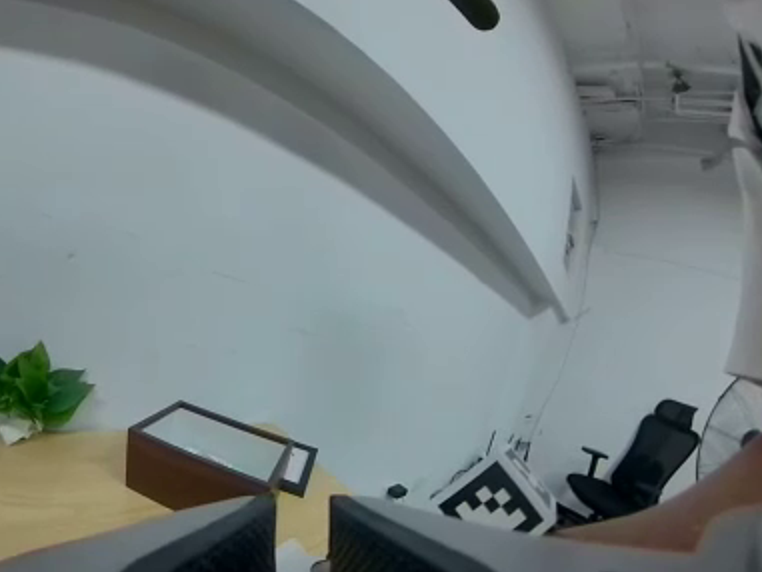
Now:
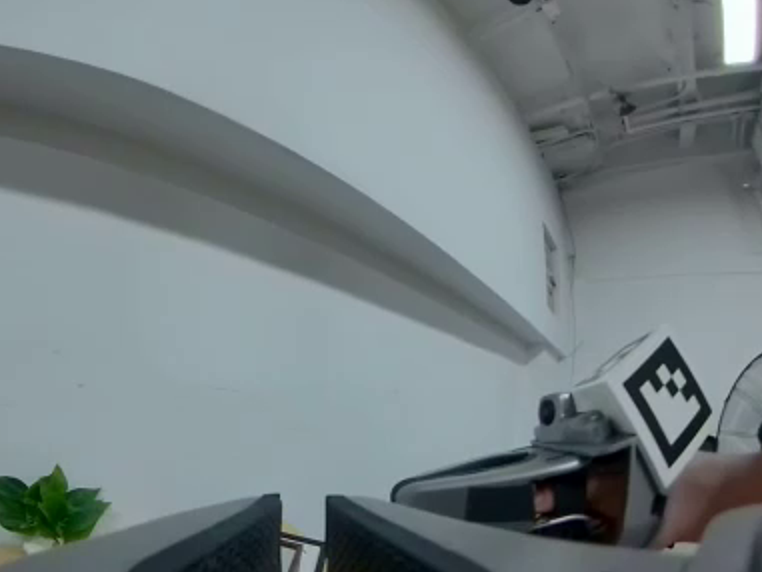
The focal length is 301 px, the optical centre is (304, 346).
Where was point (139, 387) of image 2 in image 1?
[133, 262]
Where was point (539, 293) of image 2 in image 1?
[557, 248]
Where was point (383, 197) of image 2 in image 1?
[418, 95]
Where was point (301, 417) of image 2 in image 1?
[302, 318]
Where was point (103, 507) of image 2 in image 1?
[86, 388]
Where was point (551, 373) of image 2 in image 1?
[552, 332]
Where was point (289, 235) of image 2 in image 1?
[311, 122]
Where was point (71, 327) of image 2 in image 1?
[65, 191]
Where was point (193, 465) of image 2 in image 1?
[185, 353]
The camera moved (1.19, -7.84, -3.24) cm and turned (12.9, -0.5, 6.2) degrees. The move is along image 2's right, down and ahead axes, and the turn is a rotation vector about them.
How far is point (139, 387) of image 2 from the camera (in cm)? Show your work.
In image 1: (133, 262)
Lens distortion: too large to triangulate
Estimated depth ≈ 51.0 cm
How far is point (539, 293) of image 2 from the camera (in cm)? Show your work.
In image 1: (557, 248)
Lens distortion: too large to triangulate
Estimated depth ≈ 142.7 cm
